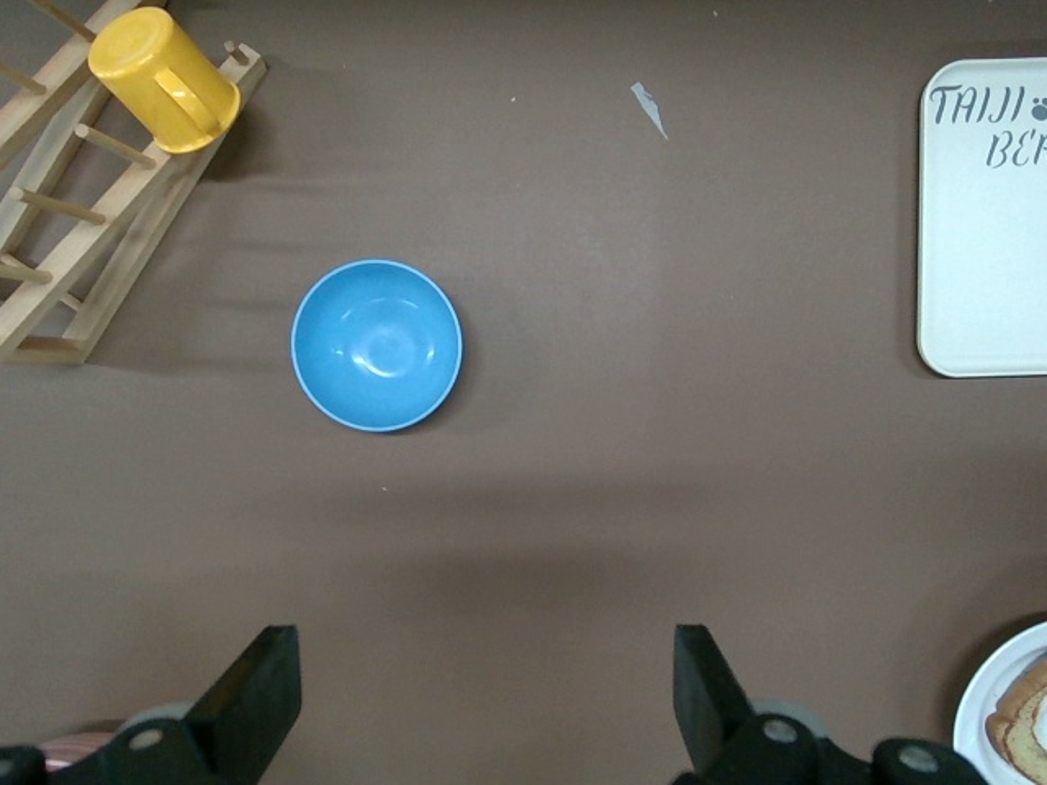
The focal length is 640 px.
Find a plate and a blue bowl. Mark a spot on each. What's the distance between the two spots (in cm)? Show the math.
Plate: at (984, 107), depth ~ 53.5 cm
Blue bowl: at (377, 334), depth ~ 53.8 cm
Offset in the image plane ~ 55.1 cm
Depth offset = 53.8 - 53.5 = 0.3 cm
Straight-line distance = sqrt(offset in the image plane**2 + depth offset**2) = sqrt(55.1**2 + 0.3**2) = 55.1 cm
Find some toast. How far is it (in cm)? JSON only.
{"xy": [1020, 707], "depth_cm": 54.8}
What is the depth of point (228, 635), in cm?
57.0
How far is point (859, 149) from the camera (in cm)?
53.8
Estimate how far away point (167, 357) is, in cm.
55.2
